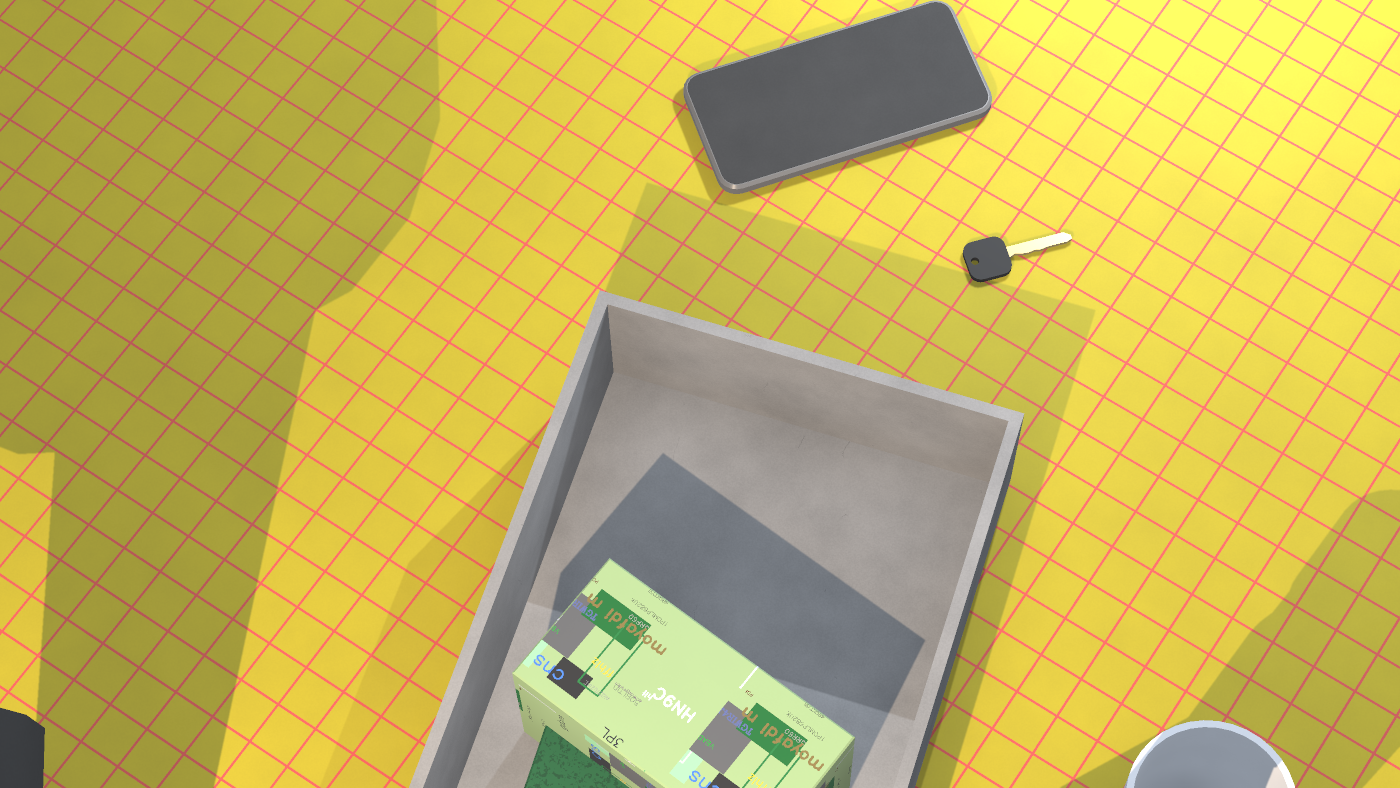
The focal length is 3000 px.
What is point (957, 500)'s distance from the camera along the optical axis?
1.395 meters

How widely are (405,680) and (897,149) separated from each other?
0.359m

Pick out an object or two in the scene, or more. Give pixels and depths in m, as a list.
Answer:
- key (1000, 254): 1.449 m

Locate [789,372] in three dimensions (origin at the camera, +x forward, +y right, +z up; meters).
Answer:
(1.362, 0.041, 0.010)

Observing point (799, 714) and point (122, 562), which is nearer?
point (799, 714)

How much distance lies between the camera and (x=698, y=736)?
1.265 meters

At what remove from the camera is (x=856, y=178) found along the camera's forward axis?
1.471 metres

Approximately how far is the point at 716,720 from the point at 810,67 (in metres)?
0.375

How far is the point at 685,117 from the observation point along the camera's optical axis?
1.487 meters

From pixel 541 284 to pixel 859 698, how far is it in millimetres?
259

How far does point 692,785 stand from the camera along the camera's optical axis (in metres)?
1.256

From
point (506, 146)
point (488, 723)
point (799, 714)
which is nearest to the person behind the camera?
point (799, 714)

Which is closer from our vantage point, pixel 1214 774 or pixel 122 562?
pixel 1214 774

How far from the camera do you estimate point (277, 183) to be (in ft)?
4.835

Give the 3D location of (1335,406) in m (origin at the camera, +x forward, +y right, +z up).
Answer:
(1.416, 0.300, -0.006)

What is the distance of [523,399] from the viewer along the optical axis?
1423mm

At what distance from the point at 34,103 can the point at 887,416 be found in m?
0.462

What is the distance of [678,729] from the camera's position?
4.154ft
